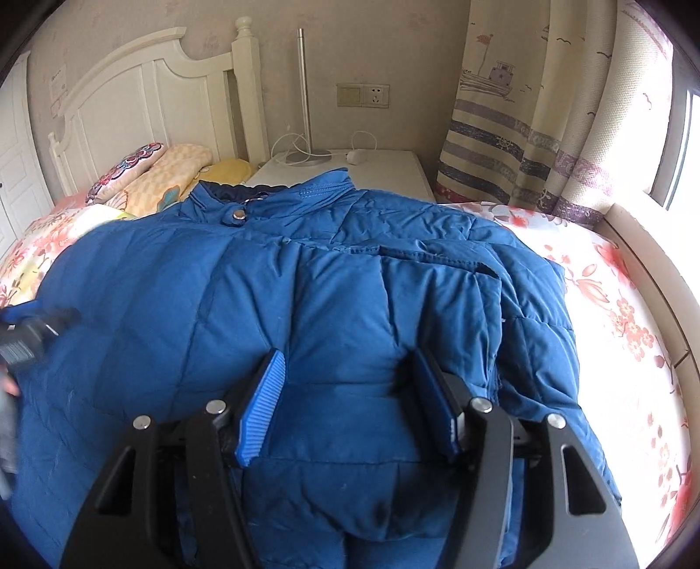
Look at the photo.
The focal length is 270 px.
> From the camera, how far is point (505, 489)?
4.0 centimetres
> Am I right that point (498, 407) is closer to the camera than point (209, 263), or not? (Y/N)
Y
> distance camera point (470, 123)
51.6 centimetres
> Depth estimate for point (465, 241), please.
17.5 centimetres
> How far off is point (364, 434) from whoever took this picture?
8.6 centimetres
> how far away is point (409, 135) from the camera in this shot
82.3 centimetres
